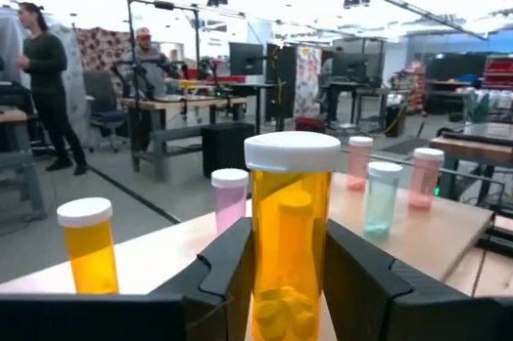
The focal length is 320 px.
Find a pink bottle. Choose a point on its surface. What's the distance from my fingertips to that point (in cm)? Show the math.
Where the fingertips would meet: pixel (290, 233), depth ≈ 11.0 cm
Pink bottle: pixel (428, 156), depth ≈ 31.5 cm
Forward = object depth − fingertip depth = 31.5 − 11.0 = 20.5 cm
Right of the fingertips ≈ 15.7 cm
Down from the fingertips ≈ -4.1 cm
Distance = √(forward² + right² + down²) = √(20.5² + 15.7² + (-4.1)²) = 26.1 cm
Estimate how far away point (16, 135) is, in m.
2.196
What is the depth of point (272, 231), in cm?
8.9
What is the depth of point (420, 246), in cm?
25.4
